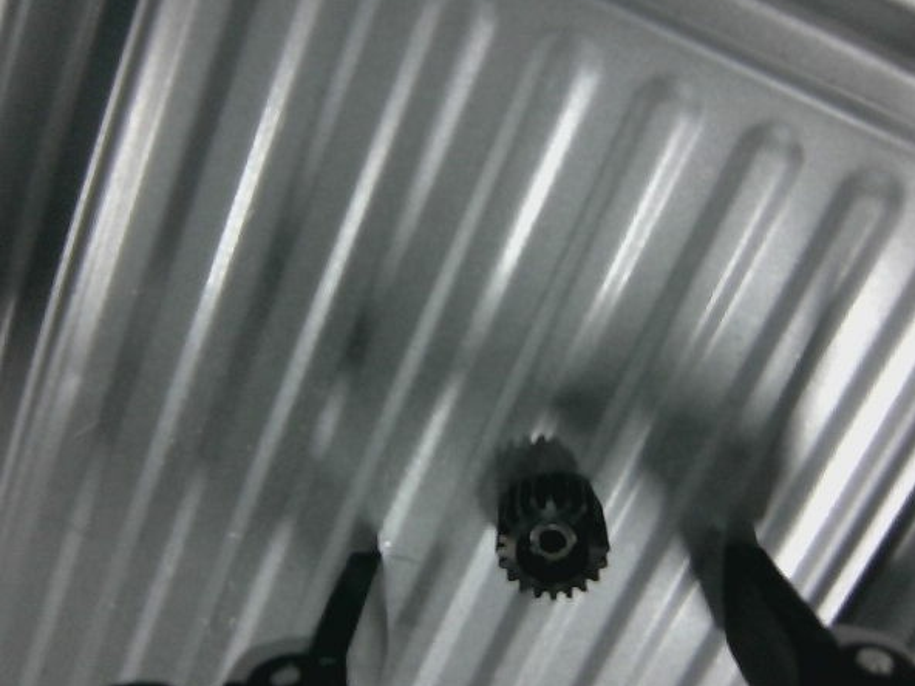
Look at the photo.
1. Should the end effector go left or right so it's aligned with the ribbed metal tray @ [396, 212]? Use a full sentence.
With the gripper as reference, the ribbed metal tray @ [396, 212] sits to the left.
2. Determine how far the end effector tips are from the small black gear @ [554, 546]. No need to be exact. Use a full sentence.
The small black gear @ [554, 546] is located 3 centimetres from the end effector's fingertips.
